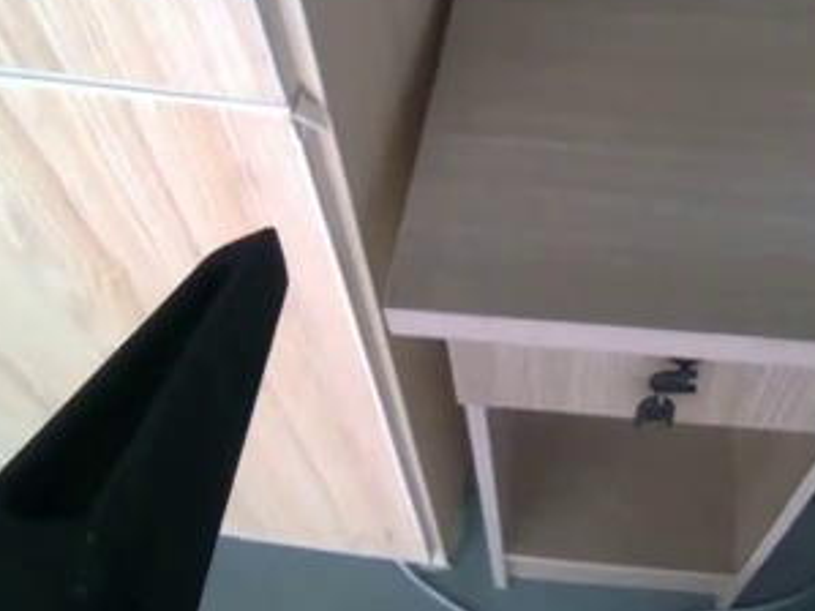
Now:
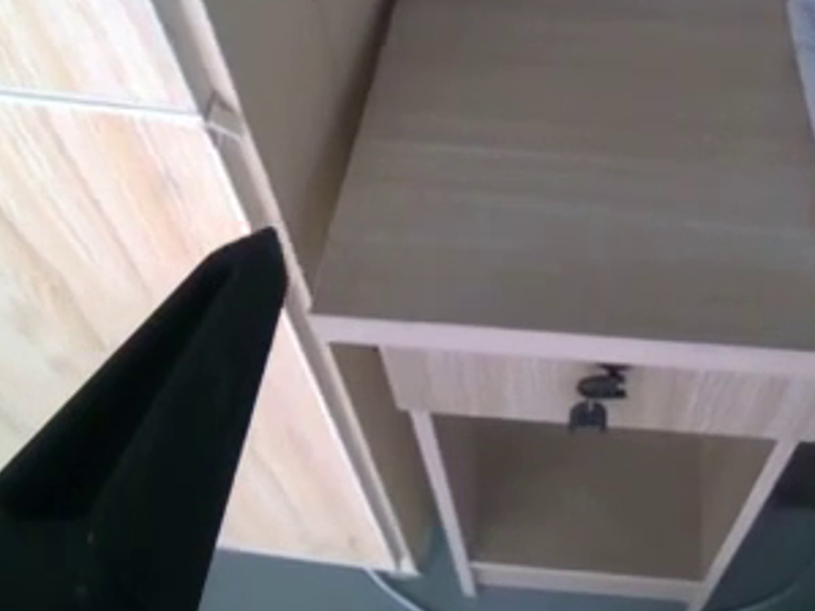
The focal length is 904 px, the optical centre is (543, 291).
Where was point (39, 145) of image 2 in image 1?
[118, 137]
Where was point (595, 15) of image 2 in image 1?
[655, 9]
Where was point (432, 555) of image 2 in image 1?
[463, 547]
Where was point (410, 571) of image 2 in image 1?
[441, 563]
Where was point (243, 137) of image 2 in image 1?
[326, 130]
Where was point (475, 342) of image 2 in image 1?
[550, 337]
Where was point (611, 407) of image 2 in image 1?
[680, 402]
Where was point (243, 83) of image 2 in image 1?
[327, 75]
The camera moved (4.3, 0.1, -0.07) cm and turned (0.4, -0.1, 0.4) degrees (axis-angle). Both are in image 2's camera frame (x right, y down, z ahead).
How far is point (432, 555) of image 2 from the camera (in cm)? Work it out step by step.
Match in image 1: (463, 547)
Lens distortion: small
Corrected for the turn = (463, 547) rotated by (-0.4, 0.1, -0.4) degrees = (466, 554)
Shift in x = 466 − 432 = 34 px
Pixels from centre = 466 − 543 = -77 px
Depth = (focal length × move right − pixels from centre × move ahead) ÷ shift = (904 × 4.3 − (-77) × (-0.07)) ÷ 34 = (3887.2 − 5.39) ÷ 34 = 3881.81 ÷ 34 = 114.2 cm
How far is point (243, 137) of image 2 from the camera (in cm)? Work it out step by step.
Match in image 1: (326, 130)
Lens distortion: small
Corrected for the turn = (326, 130) rotated by (-0.4, 0.1, -0.4) degrees = (327, 138)
Shift in x = 327 − 243 = 84 px
Pixels from centre = 327 − 543 = -216 px
Depth = (focal length × move right − pixels from centre × move ahead) ÷ shift = (904 × 4.3 − (-216) × (-0.07)) ÷ 84 = (3887.2 − 15.12) ÷ 84 = 3872.08 ÷ 84 = 46.1 cm
